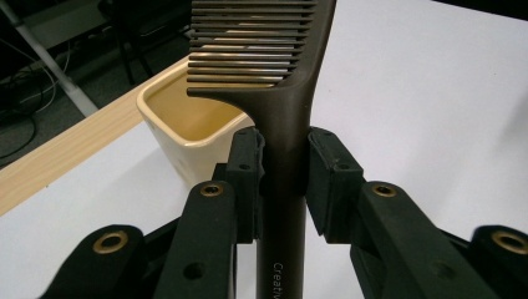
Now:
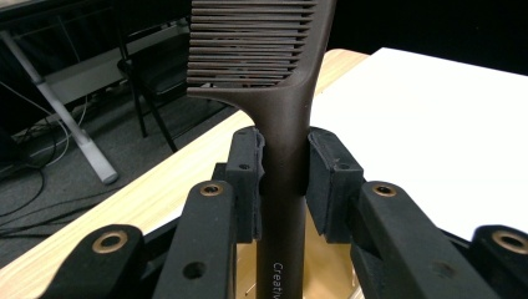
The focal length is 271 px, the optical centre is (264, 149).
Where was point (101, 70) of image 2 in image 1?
[82, 13]
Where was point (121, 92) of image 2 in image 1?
[105, 39]
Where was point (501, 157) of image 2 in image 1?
[421, 70]
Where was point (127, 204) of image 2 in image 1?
[117, 112]
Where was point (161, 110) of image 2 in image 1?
[147, 57]
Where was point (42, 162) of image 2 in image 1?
[32, 109]
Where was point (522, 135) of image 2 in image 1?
[443, 54]
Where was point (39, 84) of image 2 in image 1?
[17, 26]
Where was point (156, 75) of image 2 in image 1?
[139, 17]
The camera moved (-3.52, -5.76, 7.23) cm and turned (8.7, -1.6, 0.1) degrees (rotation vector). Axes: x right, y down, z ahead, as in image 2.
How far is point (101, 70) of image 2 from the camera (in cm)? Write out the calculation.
In image 1: (82, 13)
Lens distortion: small
Without the rotation = (82, 13) rotated by (-8.7, 1.6, -0.1) degrees = (103, 63)
Disparity in y = 63 - 70 = -7 px, too small to triangulate
Depth by eye ≈ 132.5 cm
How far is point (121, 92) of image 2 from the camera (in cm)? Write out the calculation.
In image 1: (105, 39)
Lens distortion: small
Without the rotation = (105, 39) rotated by (-8.7, 1.6, -0.1) degrees = (122, 86)
Disparity in y = 86 - 92 = -6 px, too small to triangulate
Depth by eye ≈ 177.6 cm
